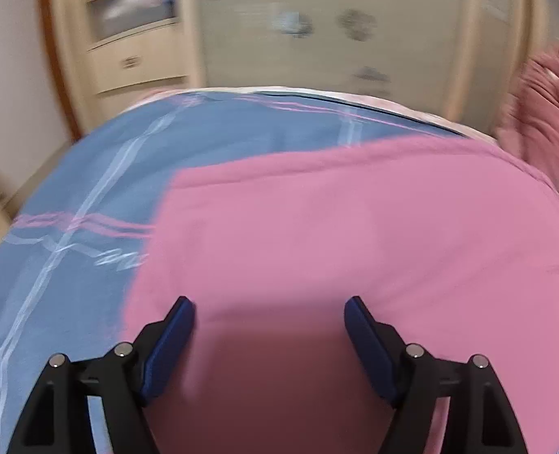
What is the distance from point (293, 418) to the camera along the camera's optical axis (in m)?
0.087

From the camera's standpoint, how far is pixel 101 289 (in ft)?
0.556

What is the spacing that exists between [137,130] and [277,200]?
32.3cm

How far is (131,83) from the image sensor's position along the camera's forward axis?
2.189 ft

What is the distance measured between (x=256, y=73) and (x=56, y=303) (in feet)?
2.259

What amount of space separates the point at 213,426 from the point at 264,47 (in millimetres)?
733

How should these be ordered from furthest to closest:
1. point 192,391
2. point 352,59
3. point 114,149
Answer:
point 352,59
point 114,149
point 192,391

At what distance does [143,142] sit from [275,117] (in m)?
0.204

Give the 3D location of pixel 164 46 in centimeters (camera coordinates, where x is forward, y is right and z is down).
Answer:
(56.9, -34.6, -56.9)

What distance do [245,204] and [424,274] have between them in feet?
0.404

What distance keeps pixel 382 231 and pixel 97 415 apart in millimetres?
223

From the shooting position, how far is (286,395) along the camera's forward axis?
0.094 metres

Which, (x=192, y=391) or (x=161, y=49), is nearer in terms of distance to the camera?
(x=192, y=391)

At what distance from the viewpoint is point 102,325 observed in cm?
14.9

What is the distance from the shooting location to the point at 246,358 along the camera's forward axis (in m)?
0.106

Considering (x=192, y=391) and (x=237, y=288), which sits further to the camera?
(x=237, y=288)

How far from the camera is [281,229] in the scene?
0.503 feet

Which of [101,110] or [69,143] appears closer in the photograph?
[101,110]

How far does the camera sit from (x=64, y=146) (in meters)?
1.279

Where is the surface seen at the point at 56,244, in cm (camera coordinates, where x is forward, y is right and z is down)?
(19.8, -25.0, 1.7)

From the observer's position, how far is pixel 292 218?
0.516 feet

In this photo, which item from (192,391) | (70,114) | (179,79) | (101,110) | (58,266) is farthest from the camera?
(70,114)

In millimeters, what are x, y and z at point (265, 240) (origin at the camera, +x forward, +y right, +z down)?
(149, -8, 8)
